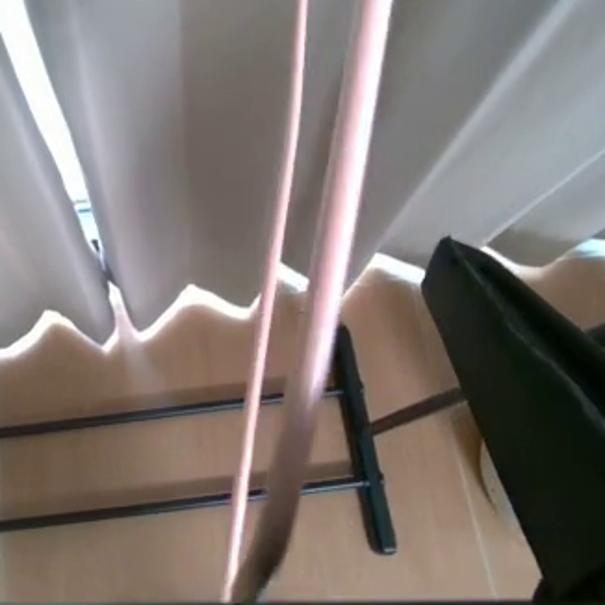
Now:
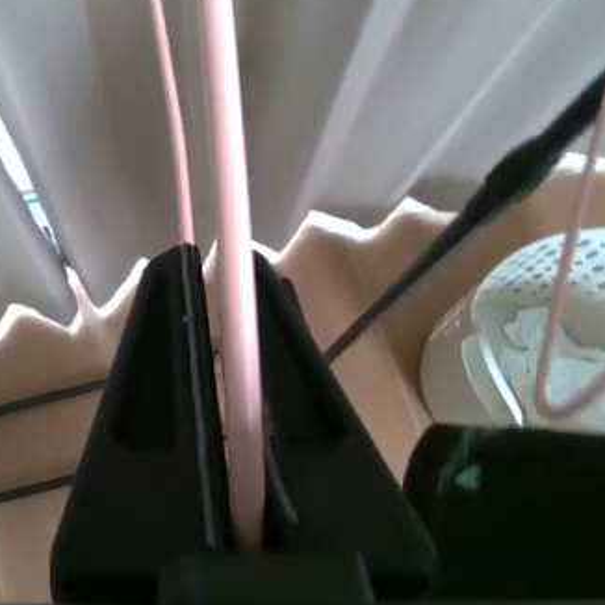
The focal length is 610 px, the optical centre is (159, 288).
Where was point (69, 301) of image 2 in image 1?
[107, 319]
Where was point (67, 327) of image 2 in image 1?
[101, 346]
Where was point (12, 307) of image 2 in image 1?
[47, 313]
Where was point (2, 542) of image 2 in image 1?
[9, 573]
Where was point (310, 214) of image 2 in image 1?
[376, 257]
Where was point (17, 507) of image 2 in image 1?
[28, 535]
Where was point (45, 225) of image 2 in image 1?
[94, 238]
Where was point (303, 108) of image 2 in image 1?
[402, 152]
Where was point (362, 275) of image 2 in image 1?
[427, 332]
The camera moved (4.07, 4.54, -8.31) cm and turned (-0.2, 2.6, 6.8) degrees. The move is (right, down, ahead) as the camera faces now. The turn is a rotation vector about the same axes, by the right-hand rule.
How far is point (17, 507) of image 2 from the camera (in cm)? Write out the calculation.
In image 1: (28, 535)
Lens distortion: small
With the camera's turn undone = (28, 535) rotated by (0.2, -2.6, -6.8) degrees = (29, 550)
Disparity in y = 550 - 507 = 43 px
Pixels from centre = 550 - 288 = 262 px
Depth = (focal length × move down - pixels from centre × move ahead) / disparity = (610 × 4.54 - 262 × (-8.31)) / 43 = (2769.4 - (-2177.22)) / 43 = 4946.62 / 43 = 115.0 cm
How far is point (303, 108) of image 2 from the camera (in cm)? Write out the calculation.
In image 1: (402, 152)
Lens distortion: small
With the camera's turn undone = (402, 152) rotated by (0.2, -2.6, -6.8) degrees = (353, 126)
Disparity in x = 353 - 303 = 50 px
Pixels from centre = 353 - 159 = 194 px
Depth = (focal length × move right - pixels from centre × move ahead) / disparity = (610 × 4.07 - 194 × (-8.31)) / 50 = (2482.7 - (-1612.14)) / 50 = 4094.84 / 50 = 81.9 cm
